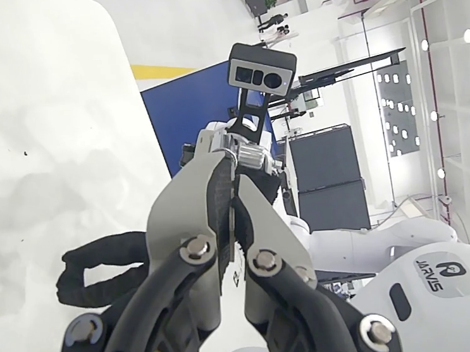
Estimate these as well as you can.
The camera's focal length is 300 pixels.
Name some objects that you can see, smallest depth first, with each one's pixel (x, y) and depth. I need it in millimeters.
- blue panel: [178, 109]; 946 mm
- dark gray partition: [331, 189]; 4165 mm

